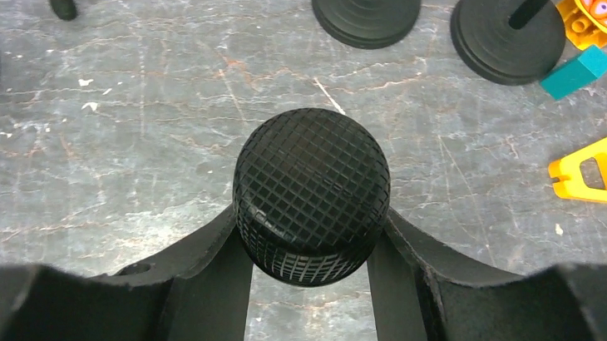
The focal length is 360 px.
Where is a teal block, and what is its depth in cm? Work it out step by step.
Pixel: (584, 69)
Endpoints: (569, 61), (585, 86)
Size in the image = sqrt((585 - 569)^2 + (86 - 61)^2) = 30 px
Actual size: about 2.7 cm
Depth = focal length * actual size / size in the image = 360 * 2.7 / 30 = 32.4 cm
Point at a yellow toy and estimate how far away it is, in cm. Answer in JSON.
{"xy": [596, 17], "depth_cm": 34.2}
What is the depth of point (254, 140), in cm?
9.9
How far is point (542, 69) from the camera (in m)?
0.343
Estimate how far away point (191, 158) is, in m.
0.314
